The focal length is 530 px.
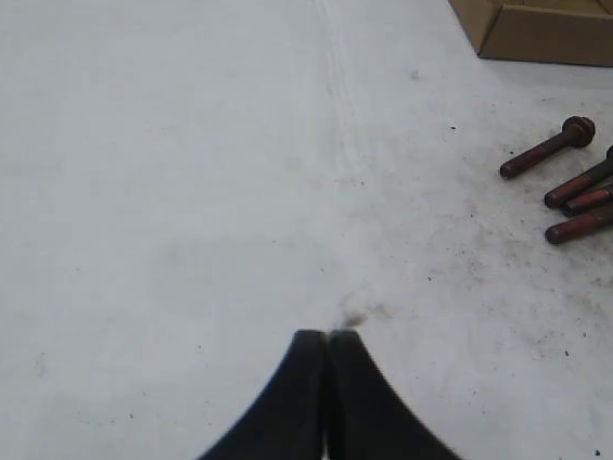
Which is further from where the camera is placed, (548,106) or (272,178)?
(548,106)

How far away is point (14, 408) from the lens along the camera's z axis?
19.3 cm

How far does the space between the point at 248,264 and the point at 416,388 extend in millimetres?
89

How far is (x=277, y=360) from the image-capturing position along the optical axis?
0.712 ft

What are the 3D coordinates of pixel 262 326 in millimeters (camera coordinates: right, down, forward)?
(-19, 40, 226)

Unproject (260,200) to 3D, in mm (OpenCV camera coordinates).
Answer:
(-23, -15, 270)

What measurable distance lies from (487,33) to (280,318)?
0.267m

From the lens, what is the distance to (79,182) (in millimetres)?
260

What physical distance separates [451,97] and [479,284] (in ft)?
0.489

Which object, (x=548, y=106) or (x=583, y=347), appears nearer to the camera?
(x=583, y=347)

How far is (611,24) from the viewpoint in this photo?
14.72 inches

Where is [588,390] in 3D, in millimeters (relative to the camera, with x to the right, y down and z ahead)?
(120, 68, 229)

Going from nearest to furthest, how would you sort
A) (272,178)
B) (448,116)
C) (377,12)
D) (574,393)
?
(574,393) → (272,178) → (448,116) → (377,12)

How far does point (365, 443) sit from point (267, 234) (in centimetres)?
18.6

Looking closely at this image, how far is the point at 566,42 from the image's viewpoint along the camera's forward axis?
38.3 centimetres

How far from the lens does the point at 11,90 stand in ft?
0.964

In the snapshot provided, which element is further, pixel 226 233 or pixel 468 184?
pixel 468 184

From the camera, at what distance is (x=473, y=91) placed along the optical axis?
1.179 ft

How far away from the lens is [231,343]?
219 millimetres

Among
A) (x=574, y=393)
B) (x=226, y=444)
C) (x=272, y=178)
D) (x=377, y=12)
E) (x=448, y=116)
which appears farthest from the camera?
(x=377, y=12)

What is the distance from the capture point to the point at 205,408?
0.202 meters

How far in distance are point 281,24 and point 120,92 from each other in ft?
0.430

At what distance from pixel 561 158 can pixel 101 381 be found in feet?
0.922
